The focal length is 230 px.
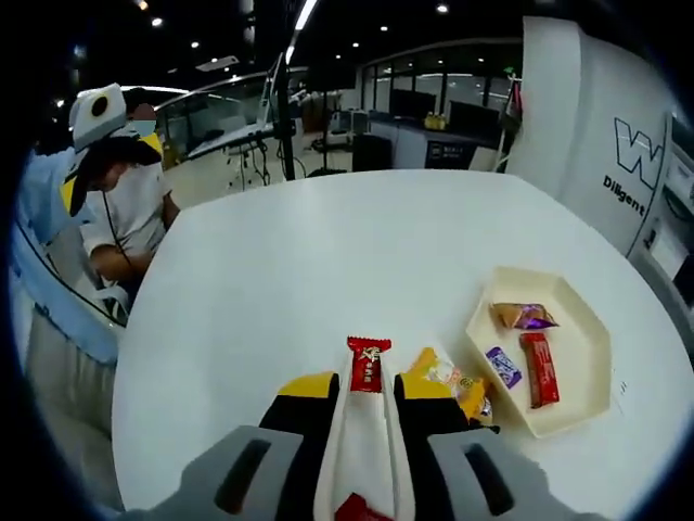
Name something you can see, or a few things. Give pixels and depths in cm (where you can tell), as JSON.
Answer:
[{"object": "red snack packet", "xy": [367, 364], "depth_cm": 14.4}, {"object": "white table", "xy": [325, 250], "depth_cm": 30.3}, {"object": "yellow-orange packet", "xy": [450, 382]}, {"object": "cream hexagonal tray", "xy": [580, 326]}, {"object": "red bar", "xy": [539, 369], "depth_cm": 14.8}]

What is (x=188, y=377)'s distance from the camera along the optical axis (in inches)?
6.13

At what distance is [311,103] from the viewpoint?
325.3 centimetres

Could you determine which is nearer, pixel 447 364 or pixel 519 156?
pixel 447 364

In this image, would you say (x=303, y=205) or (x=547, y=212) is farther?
(x=547, y=212)

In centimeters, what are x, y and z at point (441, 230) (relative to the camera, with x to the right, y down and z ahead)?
(13.1, -6.5, 35.0)

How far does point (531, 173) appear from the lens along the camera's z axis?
1646 millimetres

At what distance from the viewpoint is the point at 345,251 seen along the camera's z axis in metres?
0.302

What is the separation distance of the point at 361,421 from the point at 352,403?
0.017 meters

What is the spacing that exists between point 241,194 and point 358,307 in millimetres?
424

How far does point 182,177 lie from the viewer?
126.52 inches

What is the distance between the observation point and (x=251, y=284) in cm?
25.1

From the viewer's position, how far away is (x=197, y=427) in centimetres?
12.2

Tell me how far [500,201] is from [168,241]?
75.1 centimetres

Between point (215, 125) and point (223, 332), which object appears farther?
point (215, 125)

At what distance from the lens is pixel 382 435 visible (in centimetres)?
13.8

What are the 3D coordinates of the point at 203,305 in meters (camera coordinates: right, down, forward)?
(-0.186, 0.041, 0.223)

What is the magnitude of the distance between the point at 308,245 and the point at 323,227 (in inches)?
2.01
